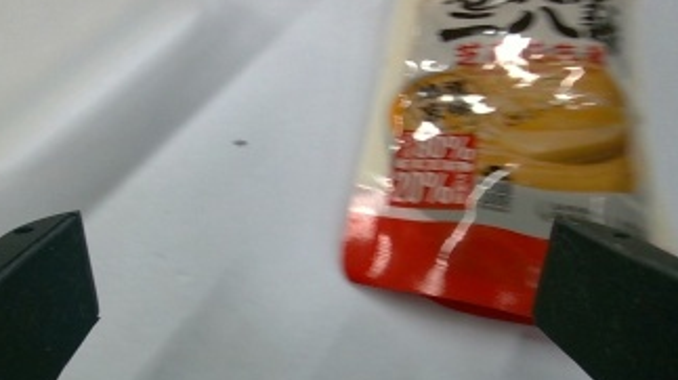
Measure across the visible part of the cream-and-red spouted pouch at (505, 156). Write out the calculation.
Actual size ≈ 8.1 cm
Edge pixels: (362, 156), (634, 156)
Size in pixels = 634 - 362 = 272 px
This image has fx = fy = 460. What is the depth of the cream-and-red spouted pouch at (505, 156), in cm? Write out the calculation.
Depth = focal length × actual size / size in pixels = 460 × 8.1 / 272 = 13.7 cm
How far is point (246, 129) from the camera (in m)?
0.158
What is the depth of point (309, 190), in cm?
14.7
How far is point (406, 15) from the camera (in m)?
0.169
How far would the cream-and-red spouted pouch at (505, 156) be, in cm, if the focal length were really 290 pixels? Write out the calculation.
Depth = focal length × actual size / size in pixels = 290 × 8.1 / 272 = 8.6 cm
